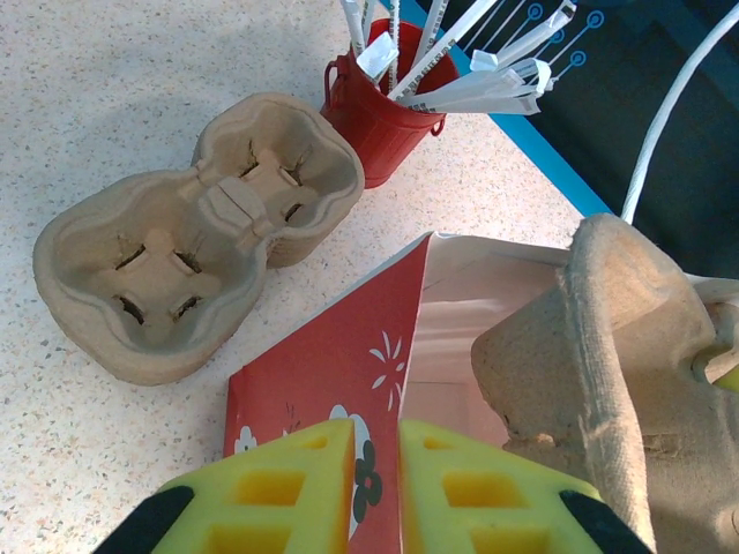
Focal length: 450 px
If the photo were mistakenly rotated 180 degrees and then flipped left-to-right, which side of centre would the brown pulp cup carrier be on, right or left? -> left
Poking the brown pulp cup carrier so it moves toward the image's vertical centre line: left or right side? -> left
